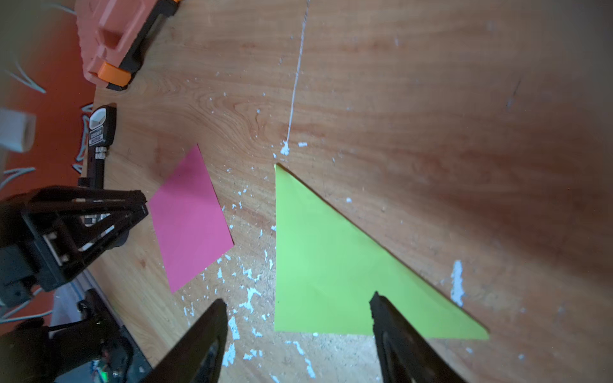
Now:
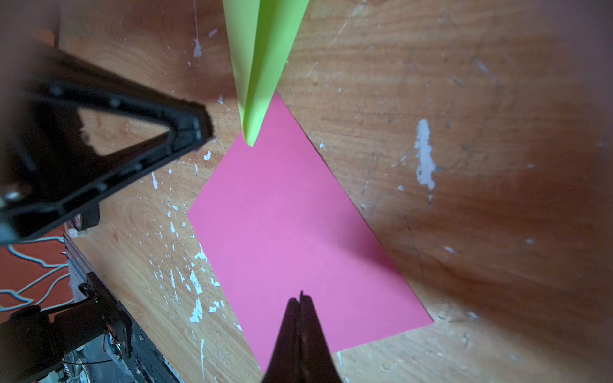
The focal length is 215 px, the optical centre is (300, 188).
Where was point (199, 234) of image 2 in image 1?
[249, 287]
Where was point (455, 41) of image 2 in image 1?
[481, 222]
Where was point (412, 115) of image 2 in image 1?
[451, 256]
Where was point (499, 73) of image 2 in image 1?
[506, 251]
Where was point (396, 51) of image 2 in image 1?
[443, 213]
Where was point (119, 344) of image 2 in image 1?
[113, 372]
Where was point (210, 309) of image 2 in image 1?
[244, 356]
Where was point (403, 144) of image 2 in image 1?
[443, 271]
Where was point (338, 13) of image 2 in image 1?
[407, 175]
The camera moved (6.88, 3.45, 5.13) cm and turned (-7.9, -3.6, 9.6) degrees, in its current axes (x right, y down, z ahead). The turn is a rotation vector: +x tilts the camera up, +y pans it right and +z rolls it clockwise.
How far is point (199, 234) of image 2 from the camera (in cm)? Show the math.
Same point in image 1: (249, 287)
Lens distortion: small, but non-square pixels can throw off triangulation
Depth ≈ 20.1 cm
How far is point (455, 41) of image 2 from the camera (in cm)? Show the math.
Same point in image 1: (481, 222)
Lens distortion: small, but non-square pixels can throw off triangulation
Depth ≈ 8.3 cm
